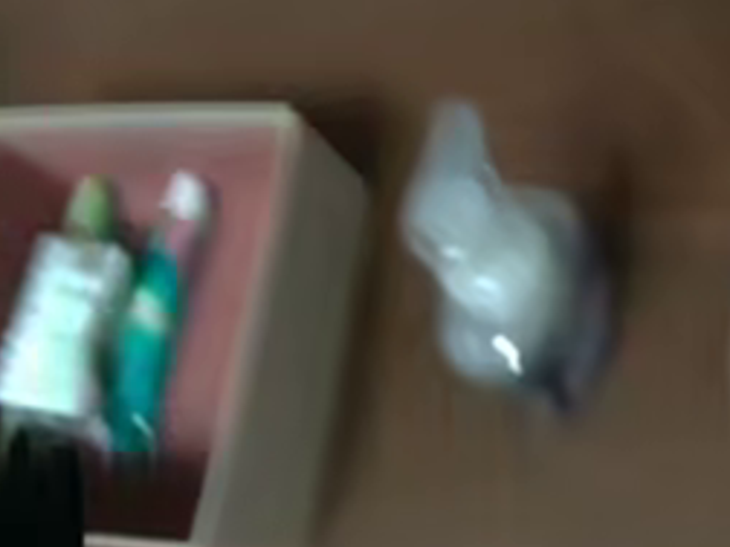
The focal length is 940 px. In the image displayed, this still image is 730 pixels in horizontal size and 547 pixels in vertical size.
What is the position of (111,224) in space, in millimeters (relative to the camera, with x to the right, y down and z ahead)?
(-138, -29, 557)

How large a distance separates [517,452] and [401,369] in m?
0.072

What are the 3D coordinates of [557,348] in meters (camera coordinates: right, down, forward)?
(0.076, 0.029, 0.366)

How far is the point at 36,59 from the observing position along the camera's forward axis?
2.112ft

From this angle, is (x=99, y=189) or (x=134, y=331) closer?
(x=134, y=331)

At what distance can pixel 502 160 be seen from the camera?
1.594ft

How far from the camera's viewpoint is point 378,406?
47.0cm

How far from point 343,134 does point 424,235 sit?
0.225 m

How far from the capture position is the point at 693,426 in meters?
0.406

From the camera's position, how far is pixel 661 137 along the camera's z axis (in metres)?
0.454

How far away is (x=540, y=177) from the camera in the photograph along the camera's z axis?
1.555ft

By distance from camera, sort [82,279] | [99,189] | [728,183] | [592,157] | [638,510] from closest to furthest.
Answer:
[638,510]
[728,183]
[592,157]
[82,279]
[99,189]

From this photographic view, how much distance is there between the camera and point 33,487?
0.096 metres

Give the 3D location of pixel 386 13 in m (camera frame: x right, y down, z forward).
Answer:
(0.013, -0.153, 0.547)

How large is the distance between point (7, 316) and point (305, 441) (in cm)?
19.1

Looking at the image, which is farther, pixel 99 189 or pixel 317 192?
pixel 99 189

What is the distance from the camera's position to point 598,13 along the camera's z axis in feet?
1.610

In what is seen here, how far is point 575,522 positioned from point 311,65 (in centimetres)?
29.7

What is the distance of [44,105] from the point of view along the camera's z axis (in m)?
0.626

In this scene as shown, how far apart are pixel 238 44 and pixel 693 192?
29.2 cm

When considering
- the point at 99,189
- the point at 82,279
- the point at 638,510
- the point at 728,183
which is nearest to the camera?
the point at 638,510

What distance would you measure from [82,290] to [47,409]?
2.31 inches

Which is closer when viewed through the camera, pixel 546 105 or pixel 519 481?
pixel 519 481
